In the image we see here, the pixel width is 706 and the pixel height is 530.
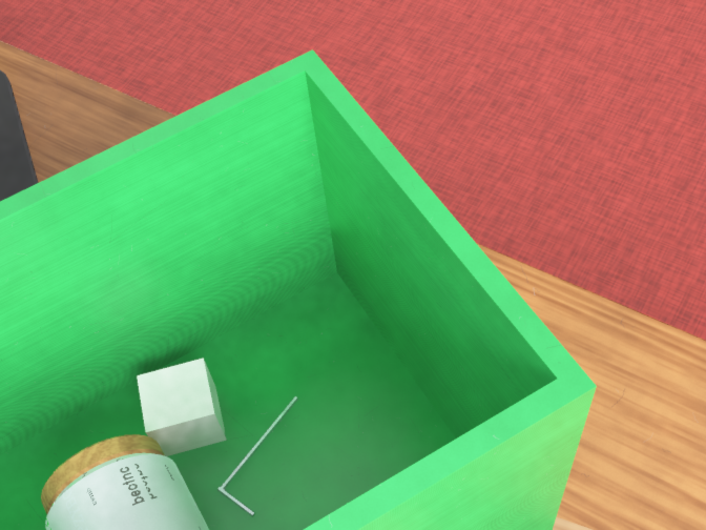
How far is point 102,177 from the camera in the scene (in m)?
0.533

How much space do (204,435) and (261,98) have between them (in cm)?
24.1

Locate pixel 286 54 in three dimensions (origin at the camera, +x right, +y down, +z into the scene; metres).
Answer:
(-0.125, -0.393, 1.793)

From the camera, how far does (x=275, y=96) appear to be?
1.842 feet

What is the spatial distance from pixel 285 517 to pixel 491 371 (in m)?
0.199

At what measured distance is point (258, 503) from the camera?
643 millimetres

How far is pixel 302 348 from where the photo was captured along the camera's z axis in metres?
0.706

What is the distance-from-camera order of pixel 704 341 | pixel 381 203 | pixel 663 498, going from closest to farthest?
1. pixel 381 203
2. pixel 663 498
3. pixel 704 341

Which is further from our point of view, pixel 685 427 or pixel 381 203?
pixel 685 427

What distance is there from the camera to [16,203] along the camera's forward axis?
0.521 metres

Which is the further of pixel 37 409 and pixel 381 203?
pixel 37 409

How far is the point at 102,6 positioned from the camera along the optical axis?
190.7 centimetres

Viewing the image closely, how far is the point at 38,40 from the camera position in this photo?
6.127 ft

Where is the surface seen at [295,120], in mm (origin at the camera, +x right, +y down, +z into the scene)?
(-35, -88, 586)

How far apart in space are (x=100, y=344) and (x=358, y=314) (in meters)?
0.191

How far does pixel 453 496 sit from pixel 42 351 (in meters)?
0.305

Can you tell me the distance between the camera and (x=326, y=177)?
632mm

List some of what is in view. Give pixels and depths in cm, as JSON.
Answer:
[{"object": "jar", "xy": [120, 489], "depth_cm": 56.3}, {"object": "block", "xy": [181, 407], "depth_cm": 63.8}, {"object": "hex key", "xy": [247, 459], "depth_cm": 65.8}]
